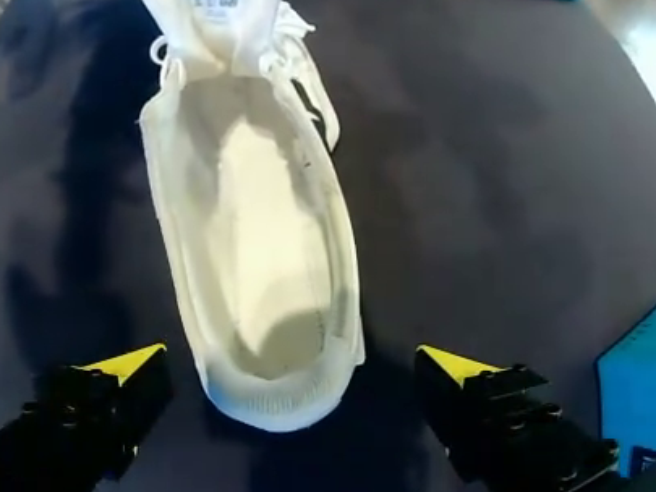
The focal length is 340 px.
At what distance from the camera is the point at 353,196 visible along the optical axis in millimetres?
227

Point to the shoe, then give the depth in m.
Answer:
(247, 220), 0.208 m

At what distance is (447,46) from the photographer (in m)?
0.26

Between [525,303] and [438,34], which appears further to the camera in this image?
[438,34]

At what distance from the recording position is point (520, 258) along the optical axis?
0.728 ft

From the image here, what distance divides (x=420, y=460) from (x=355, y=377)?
7.8 cm

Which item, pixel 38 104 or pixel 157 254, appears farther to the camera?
pixel 38 104

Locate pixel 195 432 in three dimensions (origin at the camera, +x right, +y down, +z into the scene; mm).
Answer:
(-83, 125, 188)

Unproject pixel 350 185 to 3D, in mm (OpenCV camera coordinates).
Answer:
(16, -41, 228)

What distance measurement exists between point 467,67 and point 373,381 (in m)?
0.27

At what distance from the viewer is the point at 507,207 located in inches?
9.06

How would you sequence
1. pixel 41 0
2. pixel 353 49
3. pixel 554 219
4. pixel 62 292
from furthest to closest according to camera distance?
pixel 41 0 → pixel 353 49 → pixel 554 219 → pixel 62 292

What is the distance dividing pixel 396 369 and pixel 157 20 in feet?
0.77

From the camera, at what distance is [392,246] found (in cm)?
22.0

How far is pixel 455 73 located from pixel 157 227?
0.27 m

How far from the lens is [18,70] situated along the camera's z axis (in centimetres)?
25.0

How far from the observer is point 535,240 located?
8.88 inches

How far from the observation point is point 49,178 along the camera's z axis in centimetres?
22.1
